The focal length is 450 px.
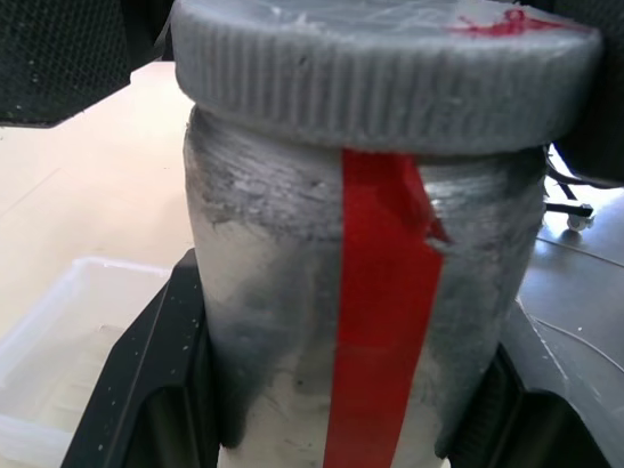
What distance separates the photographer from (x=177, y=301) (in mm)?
69

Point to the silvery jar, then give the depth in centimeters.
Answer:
(268, 324), 5.8 centimeters

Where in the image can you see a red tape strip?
(375, 324)

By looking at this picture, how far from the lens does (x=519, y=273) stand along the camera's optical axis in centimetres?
6.0

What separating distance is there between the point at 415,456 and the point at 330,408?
0.060 feet

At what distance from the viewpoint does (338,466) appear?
6.8 centimetres

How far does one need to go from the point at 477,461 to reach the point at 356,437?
1.9 cm

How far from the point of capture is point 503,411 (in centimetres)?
6.2

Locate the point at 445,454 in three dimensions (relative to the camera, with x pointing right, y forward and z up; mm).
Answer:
(22, 74, -36)

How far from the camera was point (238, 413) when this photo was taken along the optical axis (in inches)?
2.69

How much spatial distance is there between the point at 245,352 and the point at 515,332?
0.129ft

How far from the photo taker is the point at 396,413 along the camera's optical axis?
6.2 cm

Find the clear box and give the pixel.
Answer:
[64,370]

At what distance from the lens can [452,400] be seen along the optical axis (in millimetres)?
64

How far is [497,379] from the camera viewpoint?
63 millimetres

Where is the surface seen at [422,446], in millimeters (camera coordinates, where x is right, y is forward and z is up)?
(16, 68, -32)
